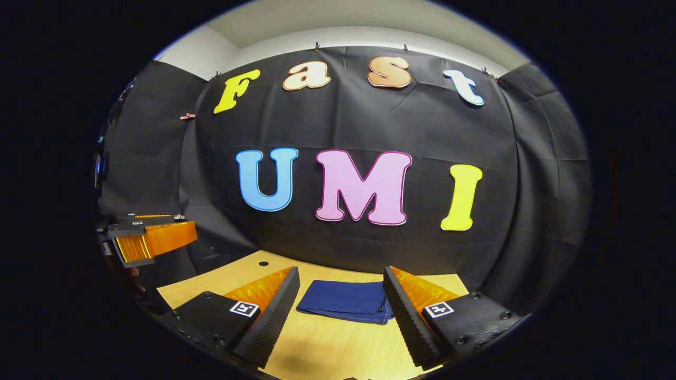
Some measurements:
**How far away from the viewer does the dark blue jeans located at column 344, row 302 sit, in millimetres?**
About 481 mm.

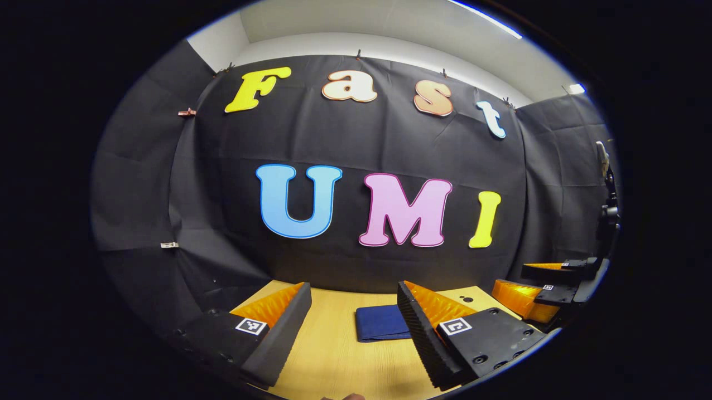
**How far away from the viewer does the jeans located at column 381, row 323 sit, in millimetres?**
About 484 mm.

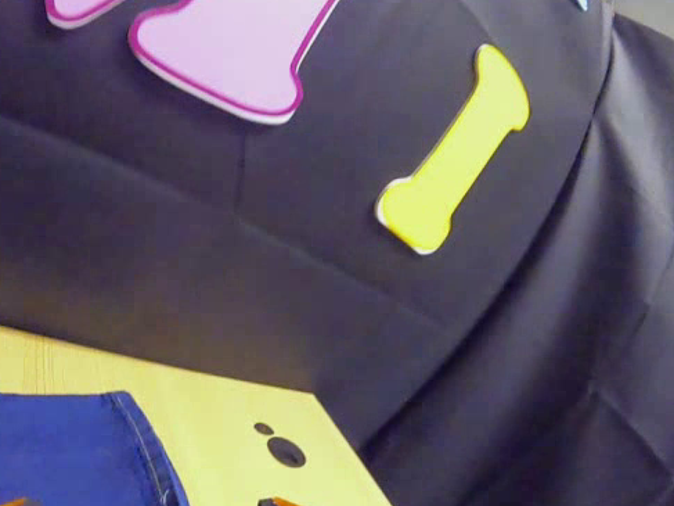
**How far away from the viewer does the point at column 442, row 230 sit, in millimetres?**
About 465 mm.

